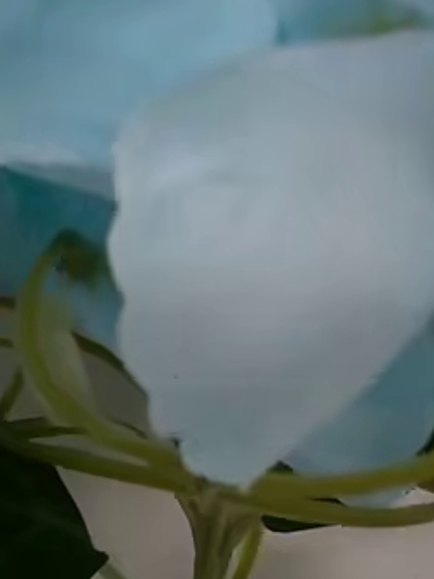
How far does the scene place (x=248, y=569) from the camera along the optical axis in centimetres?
13.0

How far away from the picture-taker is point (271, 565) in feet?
0.427

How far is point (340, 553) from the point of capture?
13.0 cm

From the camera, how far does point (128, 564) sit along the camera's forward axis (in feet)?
0.426

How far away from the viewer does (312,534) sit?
0.425 feet
